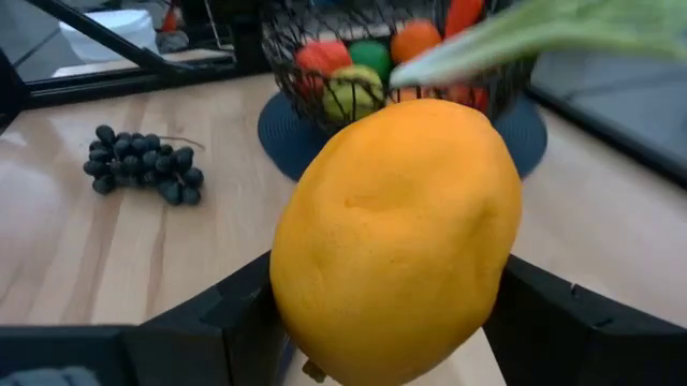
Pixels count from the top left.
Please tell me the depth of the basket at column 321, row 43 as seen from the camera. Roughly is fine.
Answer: 17 inches.
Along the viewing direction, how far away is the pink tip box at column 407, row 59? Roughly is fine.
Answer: Not in frame.
